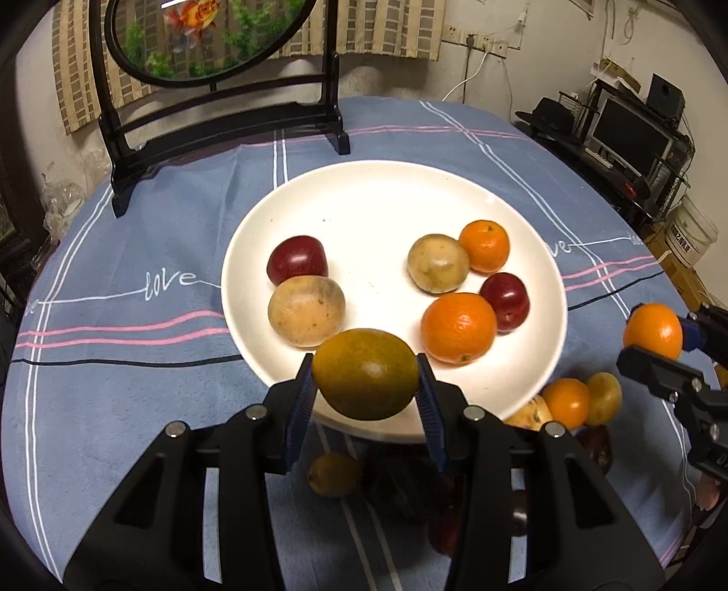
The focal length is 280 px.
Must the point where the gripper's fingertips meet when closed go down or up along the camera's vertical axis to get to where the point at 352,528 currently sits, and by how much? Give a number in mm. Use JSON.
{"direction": "down", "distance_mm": 94}

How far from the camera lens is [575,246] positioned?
0.818 ft

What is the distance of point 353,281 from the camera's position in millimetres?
206

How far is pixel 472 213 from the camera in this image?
0.834 ft

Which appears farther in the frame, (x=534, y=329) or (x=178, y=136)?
(x=178, y=136)

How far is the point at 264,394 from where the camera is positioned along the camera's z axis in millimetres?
148

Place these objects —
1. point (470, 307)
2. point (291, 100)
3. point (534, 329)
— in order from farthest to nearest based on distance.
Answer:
point (291, 100)
point (534, 329)
point (470, 307)

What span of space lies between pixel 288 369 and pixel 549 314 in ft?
0.599

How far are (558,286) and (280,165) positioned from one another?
1.112 ft

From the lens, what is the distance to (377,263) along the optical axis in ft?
0.714

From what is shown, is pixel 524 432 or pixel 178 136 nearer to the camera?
pixel 524 432

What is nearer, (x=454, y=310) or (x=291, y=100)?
(x=454, y=310)

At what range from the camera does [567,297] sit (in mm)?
211

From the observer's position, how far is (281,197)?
22.9cm

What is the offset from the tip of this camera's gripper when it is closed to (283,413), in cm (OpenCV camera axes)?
(-2.4, 0.3, -5.4)

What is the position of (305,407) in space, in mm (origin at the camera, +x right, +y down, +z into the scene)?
(-20, 41, 89)

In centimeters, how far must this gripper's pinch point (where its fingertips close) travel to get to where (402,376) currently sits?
3.8

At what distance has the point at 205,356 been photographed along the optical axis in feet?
0.527

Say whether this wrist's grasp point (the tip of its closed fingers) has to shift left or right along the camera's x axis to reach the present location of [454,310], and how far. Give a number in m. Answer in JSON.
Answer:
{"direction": "right", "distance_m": 0.049}

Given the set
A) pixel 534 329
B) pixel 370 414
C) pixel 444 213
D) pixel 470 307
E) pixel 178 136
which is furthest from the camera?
pixel 178 136

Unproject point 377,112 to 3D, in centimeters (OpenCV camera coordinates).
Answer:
(2.6, -32.8, 44.7)

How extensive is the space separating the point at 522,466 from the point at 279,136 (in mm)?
483

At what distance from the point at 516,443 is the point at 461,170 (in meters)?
0.340

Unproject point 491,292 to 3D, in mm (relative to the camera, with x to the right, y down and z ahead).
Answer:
(83, 3, 169)

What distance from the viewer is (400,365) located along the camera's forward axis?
96 millimetres

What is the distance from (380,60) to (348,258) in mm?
995

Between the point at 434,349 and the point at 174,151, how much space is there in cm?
42.6
